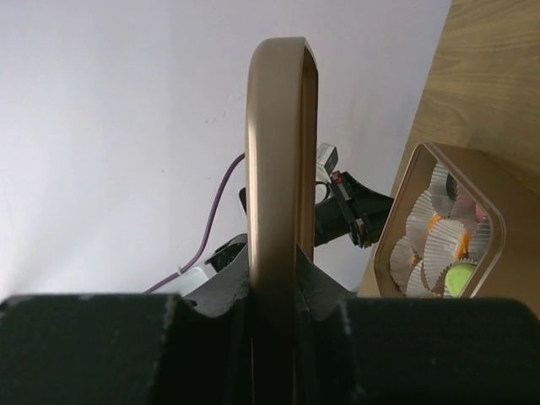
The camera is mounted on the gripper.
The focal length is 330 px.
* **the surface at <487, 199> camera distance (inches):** 9.3
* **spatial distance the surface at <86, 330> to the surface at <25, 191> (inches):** 34.0
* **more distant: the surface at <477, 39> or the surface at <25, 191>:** surface at <25, 191>
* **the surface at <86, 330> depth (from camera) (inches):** 1.3
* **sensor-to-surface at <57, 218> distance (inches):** 29.1
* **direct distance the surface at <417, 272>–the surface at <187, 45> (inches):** 20.8
